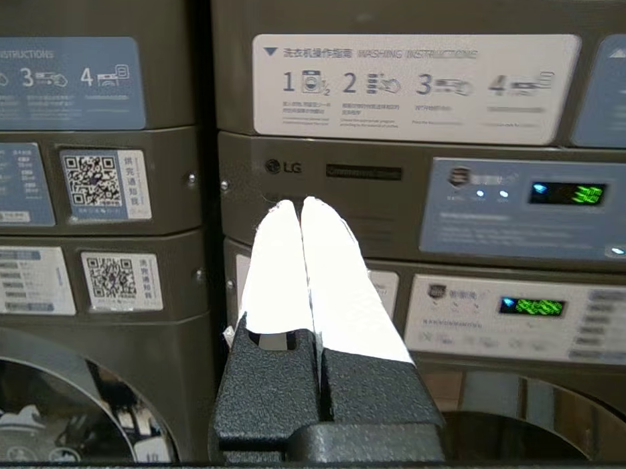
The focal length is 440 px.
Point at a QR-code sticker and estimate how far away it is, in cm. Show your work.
Location: (123, 277)
Endpoints: (87, 282), (159, 282)
Span in pixels = 159 - 87 = 72 px
True span: about 9.6 cm
Distance from the camera = focal length * true span / span in pixels = 440 * 9.6 / 72 = 58.7 cm
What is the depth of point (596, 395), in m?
0.54
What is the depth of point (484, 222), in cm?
45.0
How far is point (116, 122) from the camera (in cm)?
48.5
